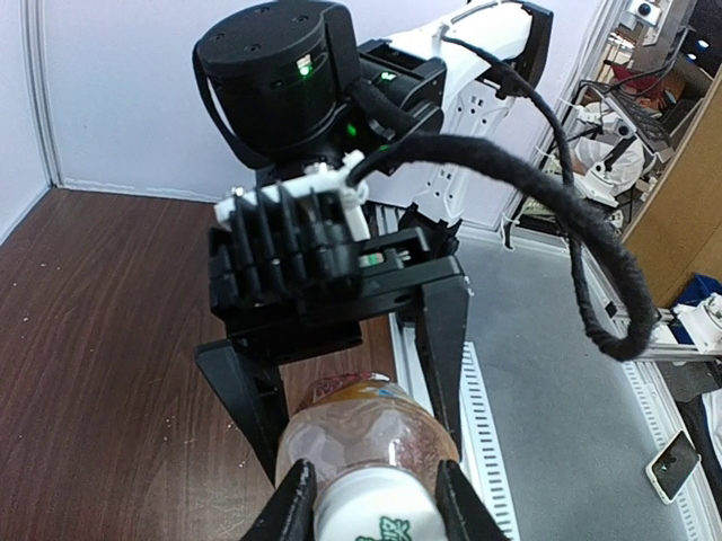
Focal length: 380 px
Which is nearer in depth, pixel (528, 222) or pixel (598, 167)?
pixel (528, 222)
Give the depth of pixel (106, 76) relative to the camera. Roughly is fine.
510 mm
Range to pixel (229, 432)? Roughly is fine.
381 mm
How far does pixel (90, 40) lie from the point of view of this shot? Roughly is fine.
455 mm
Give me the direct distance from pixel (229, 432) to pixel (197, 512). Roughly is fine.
99 mm
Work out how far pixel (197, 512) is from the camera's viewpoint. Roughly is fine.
308 mm
